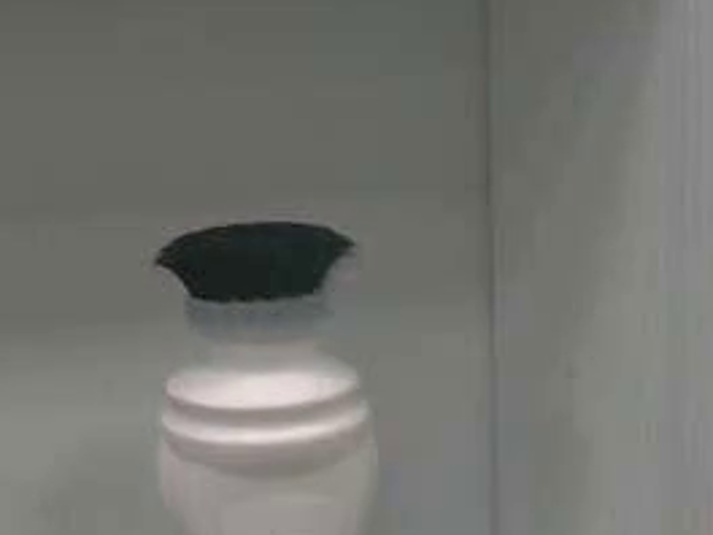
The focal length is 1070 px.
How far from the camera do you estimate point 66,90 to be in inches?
9.48

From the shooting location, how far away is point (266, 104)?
253mm

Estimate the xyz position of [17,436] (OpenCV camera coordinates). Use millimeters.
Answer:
(-81, 40, 244)

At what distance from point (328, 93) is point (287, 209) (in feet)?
0.094

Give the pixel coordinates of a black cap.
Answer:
(257, 263)

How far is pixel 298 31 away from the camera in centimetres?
25.3

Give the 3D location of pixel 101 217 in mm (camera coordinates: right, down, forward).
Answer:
(-60, -12, 245)

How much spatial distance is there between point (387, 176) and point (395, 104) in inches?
0.67

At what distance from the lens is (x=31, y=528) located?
0.807 feet

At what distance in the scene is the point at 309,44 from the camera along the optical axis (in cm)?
25.5

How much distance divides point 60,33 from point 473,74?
0.320ft

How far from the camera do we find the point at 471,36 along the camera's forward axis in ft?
0.867

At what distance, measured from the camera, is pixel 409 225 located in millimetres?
266

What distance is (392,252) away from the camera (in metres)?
0.266
